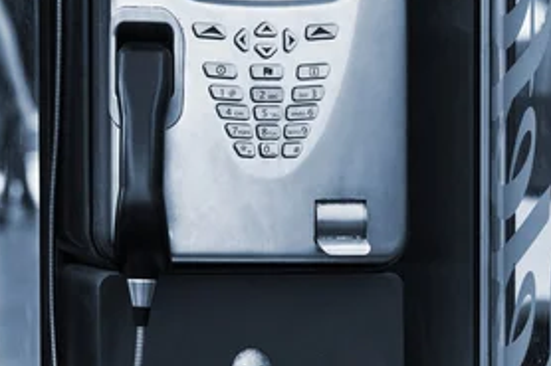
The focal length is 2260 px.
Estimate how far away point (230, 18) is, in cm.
196.0
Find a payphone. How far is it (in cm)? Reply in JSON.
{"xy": [226, 137], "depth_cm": 195.6}
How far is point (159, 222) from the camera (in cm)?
192.4
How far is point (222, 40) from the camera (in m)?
1.96
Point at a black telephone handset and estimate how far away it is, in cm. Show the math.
Position in the image: (143, 159)
Endpoints: (141, 277), (145, 42)
Span in pixels = √((145 − 141)² + (277 − 42)²) = 235 px
Physical span ≈ 20.1 cm
Distance = focal length × physical span ÷ span in pixels = 2260 × 20.1 ÷ 235 = 193.3 cm
